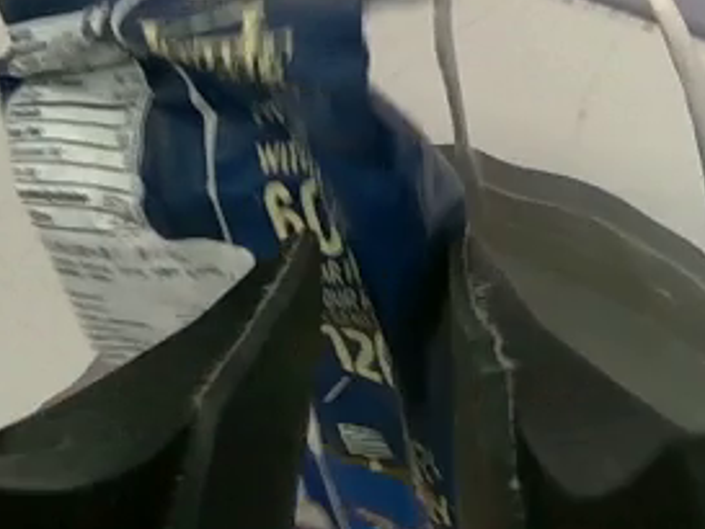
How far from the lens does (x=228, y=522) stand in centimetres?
8.9

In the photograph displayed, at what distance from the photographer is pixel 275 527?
115 millimetres

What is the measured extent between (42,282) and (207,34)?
0.47 metres

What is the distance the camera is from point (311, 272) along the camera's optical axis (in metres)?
0.14

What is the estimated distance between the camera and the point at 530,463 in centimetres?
7.2

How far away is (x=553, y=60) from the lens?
56.7 cm

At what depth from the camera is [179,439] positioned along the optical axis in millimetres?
79

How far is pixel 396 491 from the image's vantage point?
0.578 ft

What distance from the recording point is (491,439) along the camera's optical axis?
84 mm

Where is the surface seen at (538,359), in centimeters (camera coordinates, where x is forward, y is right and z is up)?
(9.8, 1.8, -0.9)

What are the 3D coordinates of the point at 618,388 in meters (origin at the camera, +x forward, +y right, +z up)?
(0.090, 0.024, -0.011)

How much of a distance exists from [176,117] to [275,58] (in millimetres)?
26

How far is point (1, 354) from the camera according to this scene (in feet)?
1.89

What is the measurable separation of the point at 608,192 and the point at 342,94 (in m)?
0.41

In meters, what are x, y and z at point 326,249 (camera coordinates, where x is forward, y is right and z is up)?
(0.150, -0.004, 0.003)

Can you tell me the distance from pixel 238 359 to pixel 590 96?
1.593 ft

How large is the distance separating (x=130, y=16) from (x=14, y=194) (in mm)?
493
